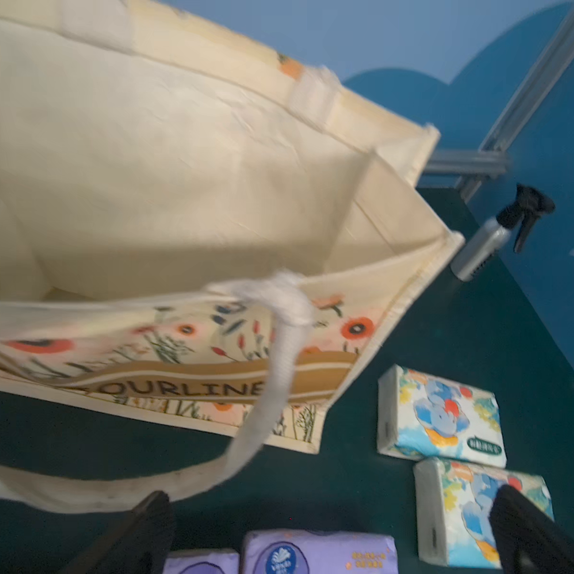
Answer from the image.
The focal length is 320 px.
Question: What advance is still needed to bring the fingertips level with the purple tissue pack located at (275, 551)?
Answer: approx. 8.4 centimetres

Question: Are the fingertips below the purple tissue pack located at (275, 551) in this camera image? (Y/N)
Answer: N

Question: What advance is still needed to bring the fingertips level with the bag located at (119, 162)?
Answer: approx. 21.6 centimetres

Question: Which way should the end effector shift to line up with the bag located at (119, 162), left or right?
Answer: left

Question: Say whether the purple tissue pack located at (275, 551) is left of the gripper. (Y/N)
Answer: Y

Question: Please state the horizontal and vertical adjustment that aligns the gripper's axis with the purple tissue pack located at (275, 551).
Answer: 4.8 centimetres to the left; 20.1 centimetres down

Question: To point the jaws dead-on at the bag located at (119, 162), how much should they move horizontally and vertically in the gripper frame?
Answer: 17.3 centimetres to the left; 6.3 centimetres up

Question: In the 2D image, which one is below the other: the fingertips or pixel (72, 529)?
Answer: pixel (72, 529)

